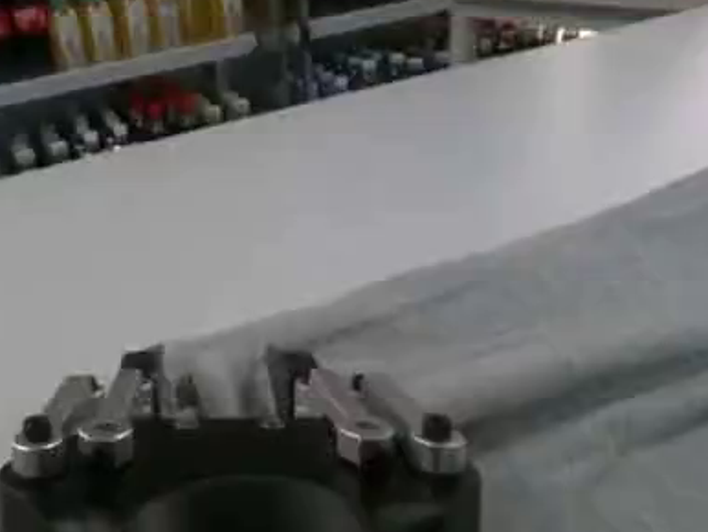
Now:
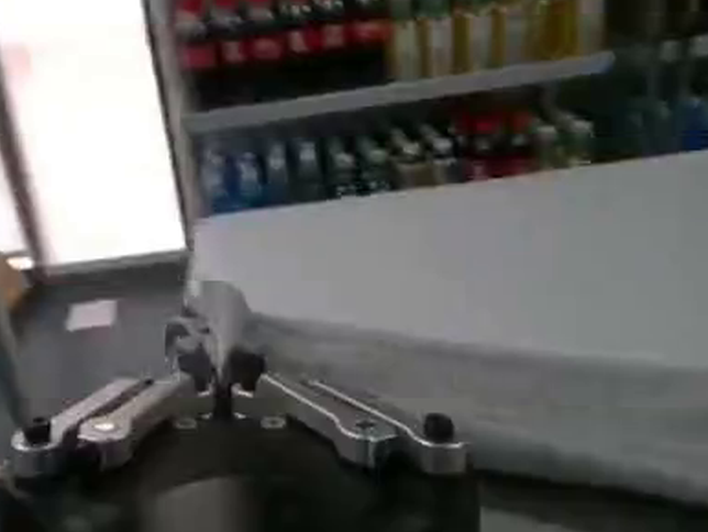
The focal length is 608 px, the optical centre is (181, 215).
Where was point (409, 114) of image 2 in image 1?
[89, 101]
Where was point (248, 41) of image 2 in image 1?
out of view
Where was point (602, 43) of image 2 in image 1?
[243, 26]
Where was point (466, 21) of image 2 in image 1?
[123, 7]
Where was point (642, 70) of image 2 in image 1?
[277, 50]
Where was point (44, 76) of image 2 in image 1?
out of view
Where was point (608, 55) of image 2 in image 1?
[249, 38]
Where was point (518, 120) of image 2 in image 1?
[187, 101]
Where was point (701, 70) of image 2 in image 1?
[326, 49]
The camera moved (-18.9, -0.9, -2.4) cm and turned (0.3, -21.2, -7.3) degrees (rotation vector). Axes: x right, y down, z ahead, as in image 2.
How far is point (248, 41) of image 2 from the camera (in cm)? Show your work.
In image 1: out of view, so can't triangulate
Depth: about 127.1 cm
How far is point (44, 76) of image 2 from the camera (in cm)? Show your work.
In image 1: out of view, so can't triangulate
Depth: about 196.6 cm
